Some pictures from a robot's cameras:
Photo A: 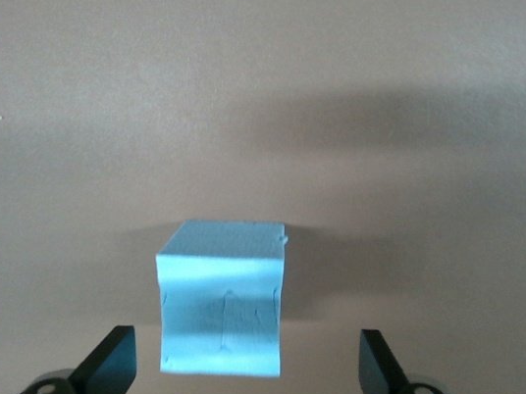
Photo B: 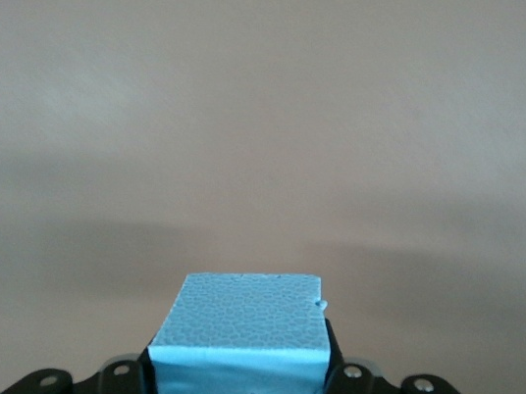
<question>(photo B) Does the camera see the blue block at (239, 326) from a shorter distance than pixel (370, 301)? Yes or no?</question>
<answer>yes</answer>
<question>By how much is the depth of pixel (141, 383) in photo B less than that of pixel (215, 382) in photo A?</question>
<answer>13.5 cm</answer>
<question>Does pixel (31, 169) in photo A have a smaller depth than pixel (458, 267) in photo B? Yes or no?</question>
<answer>yes</answer>
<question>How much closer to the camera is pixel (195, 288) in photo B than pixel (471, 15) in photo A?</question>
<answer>3.5 cm</answer>
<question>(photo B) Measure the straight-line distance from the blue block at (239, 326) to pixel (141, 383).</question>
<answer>3.6 cm</answer>
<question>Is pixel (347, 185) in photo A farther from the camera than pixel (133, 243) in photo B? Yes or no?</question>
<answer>no</answer>
